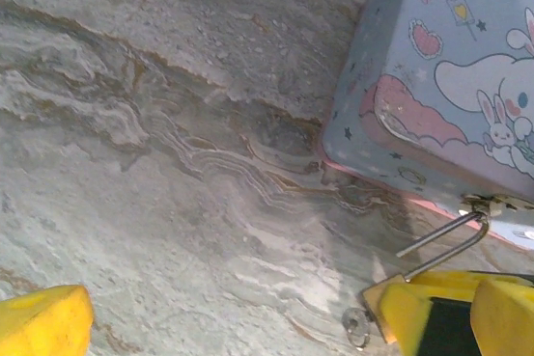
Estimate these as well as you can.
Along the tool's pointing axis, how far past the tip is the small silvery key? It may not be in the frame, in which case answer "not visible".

8.3 centimeters

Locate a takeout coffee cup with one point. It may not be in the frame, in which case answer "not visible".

not visible

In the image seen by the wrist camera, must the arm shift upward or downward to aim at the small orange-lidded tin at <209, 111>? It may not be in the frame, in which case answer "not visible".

not visible

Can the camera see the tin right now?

yes

